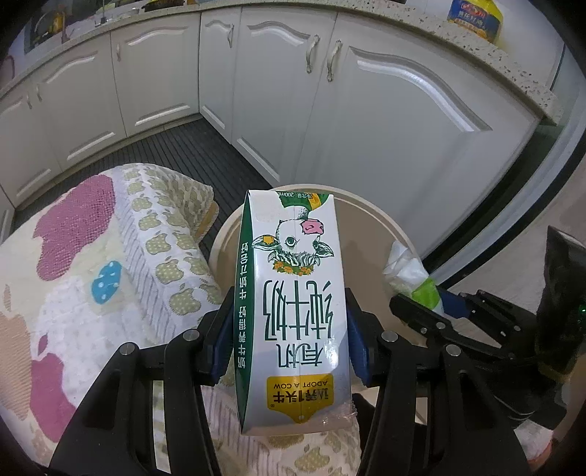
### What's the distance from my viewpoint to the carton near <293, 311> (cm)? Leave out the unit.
8.9

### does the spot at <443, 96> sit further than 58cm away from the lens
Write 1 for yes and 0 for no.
0

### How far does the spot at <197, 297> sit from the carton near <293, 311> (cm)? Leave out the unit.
7.8

